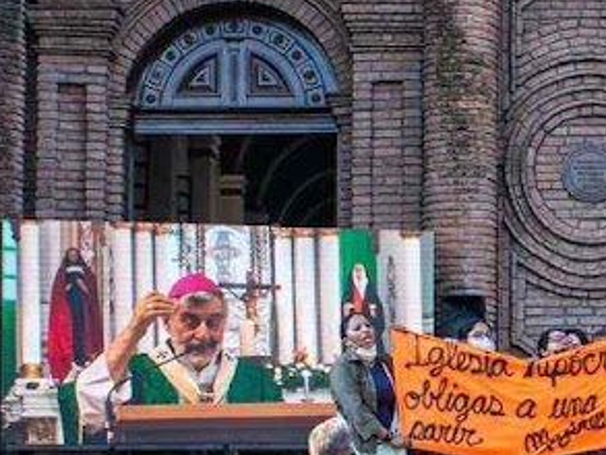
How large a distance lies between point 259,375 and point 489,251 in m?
2.76

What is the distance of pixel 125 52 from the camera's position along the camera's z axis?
67.1 feet

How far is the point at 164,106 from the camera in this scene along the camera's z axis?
20.6 m

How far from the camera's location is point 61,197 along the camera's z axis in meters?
20.3

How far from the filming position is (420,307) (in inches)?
725

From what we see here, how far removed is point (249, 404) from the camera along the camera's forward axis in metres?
18.3

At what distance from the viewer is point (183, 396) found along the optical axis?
18268 mm

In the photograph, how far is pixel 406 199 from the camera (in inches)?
787

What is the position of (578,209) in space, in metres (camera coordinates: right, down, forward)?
(2.80, -0.18, 19.93)

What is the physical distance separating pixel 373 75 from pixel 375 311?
114 inches

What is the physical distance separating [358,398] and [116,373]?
21.6ft

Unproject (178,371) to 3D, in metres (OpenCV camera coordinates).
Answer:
(-1.14, 1.33, 18.31)

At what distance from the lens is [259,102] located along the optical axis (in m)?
20.5

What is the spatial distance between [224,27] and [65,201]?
2452 millimetres

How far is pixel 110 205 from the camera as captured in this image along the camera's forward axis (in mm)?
20375

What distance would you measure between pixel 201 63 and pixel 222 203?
7314 millimetres

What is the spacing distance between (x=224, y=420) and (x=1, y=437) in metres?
2.04

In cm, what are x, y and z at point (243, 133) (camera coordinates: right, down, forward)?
(-62, -98, 2063)
